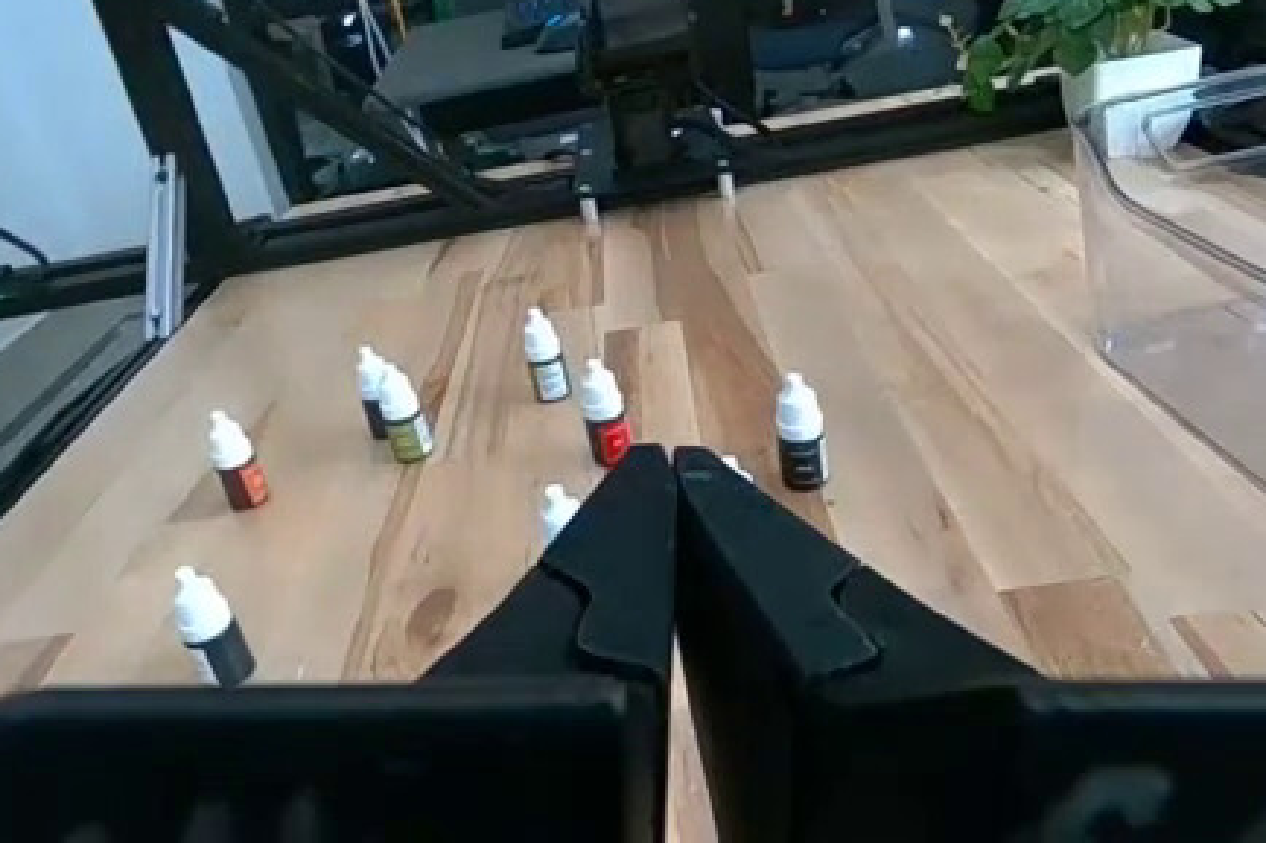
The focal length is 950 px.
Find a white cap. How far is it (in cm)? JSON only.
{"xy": [205, 614], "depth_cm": 33.0}
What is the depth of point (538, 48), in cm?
115.4
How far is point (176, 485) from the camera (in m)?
0.49
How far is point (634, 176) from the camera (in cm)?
74.8
